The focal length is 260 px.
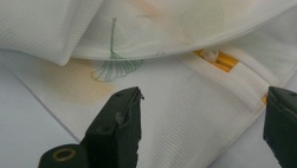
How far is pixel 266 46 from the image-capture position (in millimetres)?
170

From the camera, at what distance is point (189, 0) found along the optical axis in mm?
187

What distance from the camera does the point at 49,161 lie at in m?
0.068

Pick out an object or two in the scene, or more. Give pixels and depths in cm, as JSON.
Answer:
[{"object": "cloth", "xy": [192, 104], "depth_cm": 15.5}]

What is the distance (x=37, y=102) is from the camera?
0.164 metres

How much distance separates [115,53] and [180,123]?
0.065 metres

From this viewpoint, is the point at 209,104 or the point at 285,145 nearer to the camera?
the point at 285,145

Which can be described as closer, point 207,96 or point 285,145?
point 285,145

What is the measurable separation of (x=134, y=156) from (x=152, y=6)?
0.131 meters

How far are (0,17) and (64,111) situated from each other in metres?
0.060

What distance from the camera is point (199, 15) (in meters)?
0.181

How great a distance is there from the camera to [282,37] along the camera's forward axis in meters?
0.171

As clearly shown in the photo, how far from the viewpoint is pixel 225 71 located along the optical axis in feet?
0.529

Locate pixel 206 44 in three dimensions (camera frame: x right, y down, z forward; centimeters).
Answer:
(3.8, -2.6, 16.7)

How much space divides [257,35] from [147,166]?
0.378 ft

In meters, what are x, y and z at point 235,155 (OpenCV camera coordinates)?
(0.049, 0.041, 0.141)

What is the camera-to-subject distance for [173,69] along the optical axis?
17.0cm
